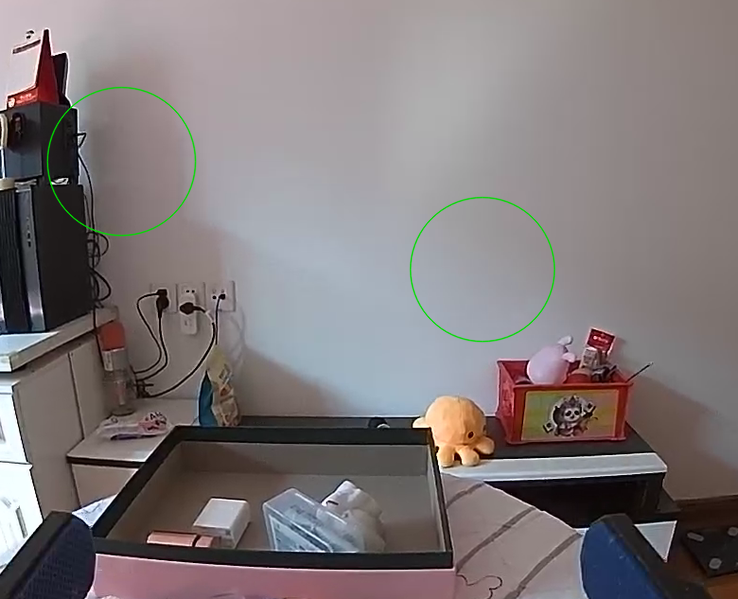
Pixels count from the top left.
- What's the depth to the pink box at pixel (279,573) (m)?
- ~0.37 m
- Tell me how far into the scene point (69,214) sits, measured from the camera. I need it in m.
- ~1.40 m
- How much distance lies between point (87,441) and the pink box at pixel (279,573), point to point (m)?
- ~1.17 m
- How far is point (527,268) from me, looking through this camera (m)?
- ~1.56 m
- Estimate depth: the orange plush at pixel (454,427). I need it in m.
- ~1.33 m
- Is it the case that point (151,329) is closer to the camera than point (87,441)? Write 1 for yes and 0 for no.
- 0
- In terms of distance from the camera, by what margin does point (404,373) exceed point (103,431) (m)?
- ~0.28 m
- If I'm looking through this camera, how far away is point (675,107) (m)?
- ~1.48 m
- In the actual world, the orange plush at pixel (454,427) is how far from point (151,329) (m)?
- ~0.89 m
